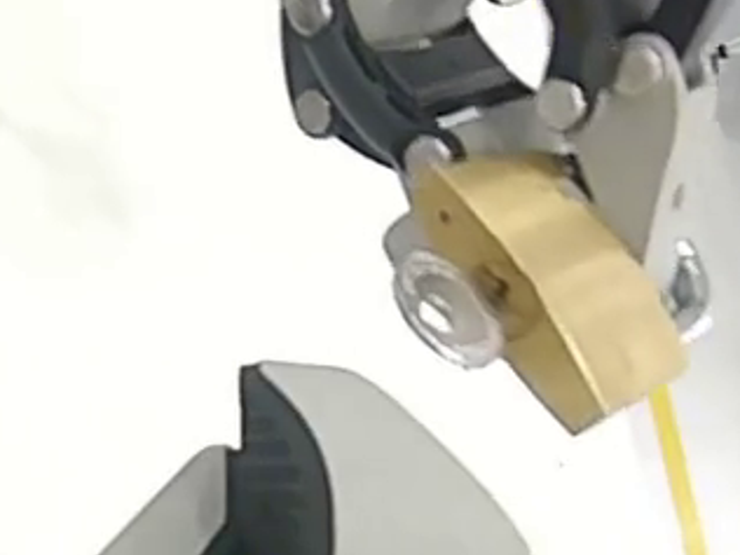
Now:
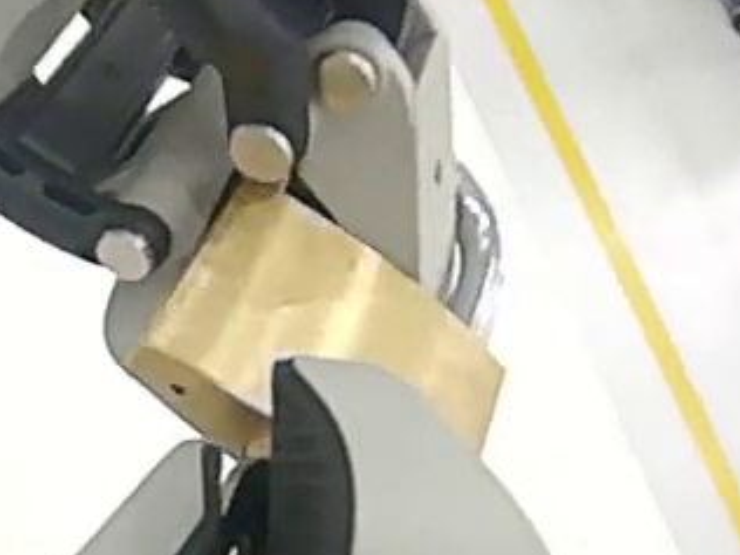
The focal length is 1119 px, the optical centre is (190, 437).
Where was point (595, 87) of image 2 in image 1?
[703, 372]
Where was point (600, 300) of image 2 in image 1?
out of view
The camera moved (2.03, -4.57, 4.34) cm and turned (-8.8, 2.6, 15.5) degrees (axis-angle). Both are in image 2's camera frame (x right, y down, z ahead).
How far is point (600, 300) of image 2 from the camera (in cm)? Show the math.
In image 1: out of view, so can't triangulate
Depth by eye ~ 201.1 cm
